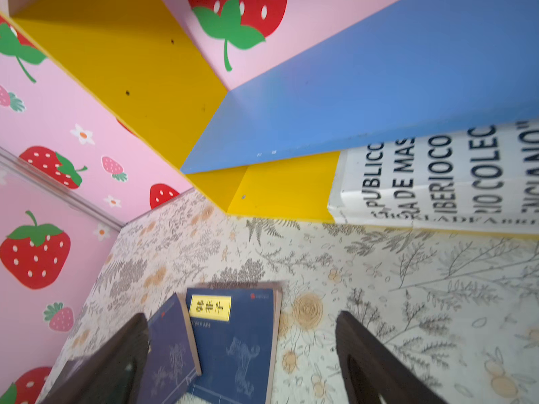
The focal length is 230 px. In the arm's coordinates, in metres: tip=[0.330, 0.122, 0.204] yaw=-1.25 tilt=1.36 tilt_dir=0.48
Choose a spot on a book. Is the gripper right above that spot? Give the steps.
Book: pixel (235, 316)
Spot straight below the gripper: (371, 399)
Error right in the image ≈ -0.141 m
Error up in the image ≈ 0.096 m
Image right, in the arm's axes = (cos(yaw), sin(yaw)) = (cos(-1.25), sin(-1.25)) = (0.315, -0.949)
Image up, in the arm's axes = (-sin(yaw), cos(yaw)) = (0.949, 0.315)
Move = error right × image right + error up × image up = -0.141 × (0.315, -0.949) + 0.096 × (0.949, 0.315) = (0.047, 0.164) m
Target = tip + move = (0.330, 0.122) + (0.047, 0.164) = (0.377, 0.286) m
Length of the move = √(0.047² + 0.164²) = 0.171 m
Lined up (within 0.02 m)? 0.171 ≥ 0.02, so no
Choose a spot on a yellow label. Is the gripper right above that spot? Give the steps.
Yellow label: pixel (210, 307)
Spot straight below the gripper: (371, 399)
Error right in the image ≈ -0.190 m
Error up in the image ≈ 0.120 m
Image right, in the arm's axes = (cos(yaw), sin(yaw)) = (cos(-1.25), sin(-1.25)) = (0.315, -0.949)
Image up, in the arm's axes = (-sin(yaw), cos(yaw)) = (0.949, 0.315)
Move = error right × image right + error up × image up = -0.190 × (0.315, -0.949) + 0.120 × (0.949, 0.315) = (0.054, 0.218) m
Target = tip + move = (0.330, 0.122) + (0.054, 0.218) = (0.384, 0.340) m
Length of the move = √(0.054² + 0.218²) = 0.225 m
Lined up (within 0.02 m)? 0.225 ≥ 0.02, so no
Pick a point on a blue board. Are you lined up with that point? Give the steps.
Blue board: pixel (437, 66)
Spot straight below the gripper: (371, 399)
Error right in the image ≈ 0.163 m
Error up in the image ≈ 0.167 m
Image right, in the arm's axes = (cos(yaw), sin(yaw)) = (cos(-1.25), sin(-1.25)) = (0.315, -0.949)
Image up, in the arm's axes = (-sin(yaw), cos(yaw)) = (0.949, 0.315)
Move = error right × image right + error up × image up = 0.163 × (0.315, -0.949) + 0.167 × (0.949, 0.315) = (0.210, -0.102) m
Target = tip + move = (0.330, 0.122) + (0.210, -0.102) = (0.540, 0.020) m
Length of the move = √(0.210² + (-0.102)²) = 0.233 m
Lined up (within 0.02 m)? 0.233 ≥ 0.02, so no
